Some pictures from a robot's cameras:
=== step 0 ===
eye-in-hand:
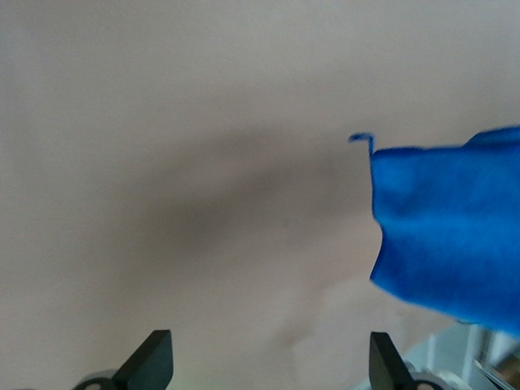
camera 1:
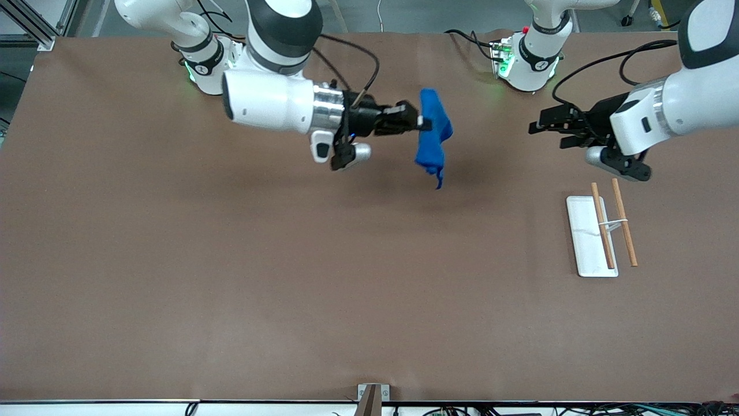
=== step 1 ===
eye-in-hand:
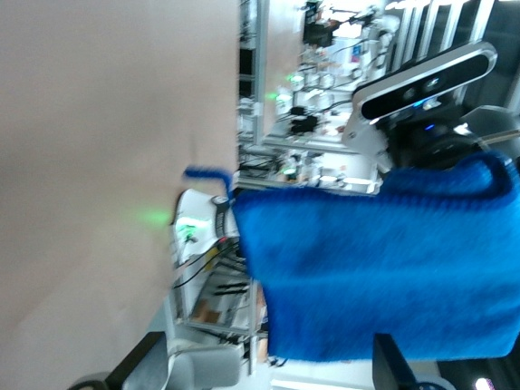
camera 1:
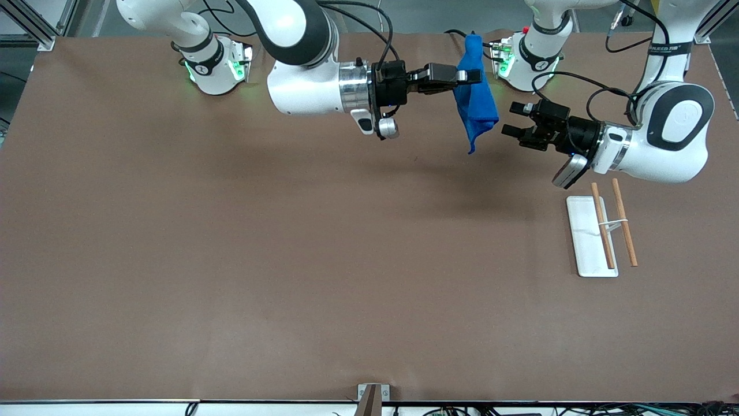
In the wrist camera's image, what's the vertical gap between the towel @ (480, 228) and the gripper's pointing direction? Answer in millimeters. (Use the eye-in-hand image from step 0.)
47 mm up

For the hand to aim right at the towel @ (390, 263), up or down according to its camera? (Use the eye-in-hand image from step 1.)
Up

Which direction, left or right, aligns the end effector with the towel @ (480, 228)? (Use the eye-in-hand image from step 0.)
Right

